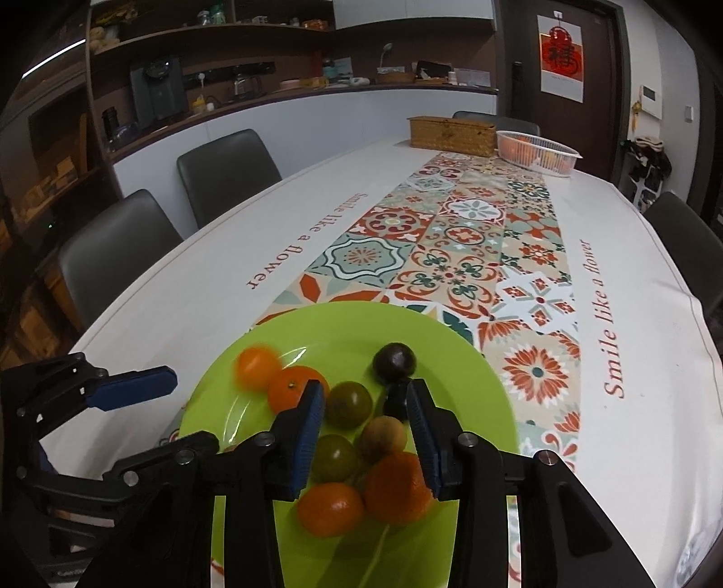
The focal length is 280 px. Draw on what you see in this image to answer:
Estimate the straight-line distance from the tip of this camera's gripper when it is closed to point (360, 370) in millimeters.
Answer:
67

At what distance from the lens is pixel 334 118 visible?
4.298ft

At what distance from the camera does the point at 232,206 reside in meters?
0.847

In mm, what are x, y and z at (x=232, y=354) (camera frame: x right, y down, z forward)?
(-103, 34, 197)

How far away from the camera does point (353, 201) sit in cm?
43.5

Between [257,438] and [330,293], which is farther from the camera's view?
[330,293]

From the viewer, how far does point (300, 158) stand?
3.942 feet

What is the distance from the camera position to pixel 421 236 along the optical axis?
335 millimetres

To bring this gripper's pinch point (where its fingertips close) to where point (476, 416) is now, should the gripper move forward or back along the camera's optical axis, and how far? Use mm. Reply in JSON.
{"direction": "forward", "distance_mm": 22}

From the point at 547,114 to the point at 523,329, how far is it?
6.942 ft

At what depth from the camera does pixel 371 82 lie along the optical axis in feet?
4.918

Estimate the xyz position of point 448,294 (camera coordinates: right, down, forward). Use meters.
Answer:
(0.077, -0.016, 0.253)

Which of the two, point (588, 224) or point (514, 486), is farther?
point (588, 224)

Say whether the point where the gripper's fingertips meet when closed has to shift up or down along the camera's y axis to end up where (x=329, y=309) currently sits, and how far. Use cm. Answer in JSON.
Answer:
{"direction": "up", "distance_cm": 3.8}

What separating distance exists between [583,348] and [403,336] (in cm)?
16.6

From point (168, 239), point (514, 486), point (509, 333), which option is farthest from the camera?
point (168, 239)

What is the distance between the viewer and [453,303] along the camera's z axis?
0.806 feet

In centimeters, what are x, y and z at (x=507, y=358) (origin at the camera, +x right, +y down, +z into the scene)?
(11.0, 3.7, 19.6)

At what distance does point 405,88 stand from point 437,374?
1.847 metres

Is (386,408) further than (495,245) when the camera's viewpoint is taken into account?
No

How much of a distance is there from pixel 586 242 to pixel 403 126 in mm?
1605

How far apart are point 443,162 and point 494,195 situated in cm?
23.5

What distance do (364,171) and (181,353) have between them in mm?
520

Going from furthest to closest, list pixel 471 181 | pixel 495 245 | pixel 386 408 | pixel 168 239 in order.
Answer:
pixel 168 239 > pixel 471 181 > pixel 495 245 > pixel 386 408

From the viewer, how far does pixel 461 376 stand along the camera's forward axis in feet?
0.563

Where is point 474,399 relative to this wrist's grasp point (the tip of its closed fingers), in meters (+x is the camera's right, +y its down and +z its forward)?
(0.067, 0.018, 0.030)

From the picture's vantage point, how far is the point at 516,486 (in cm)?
6.1
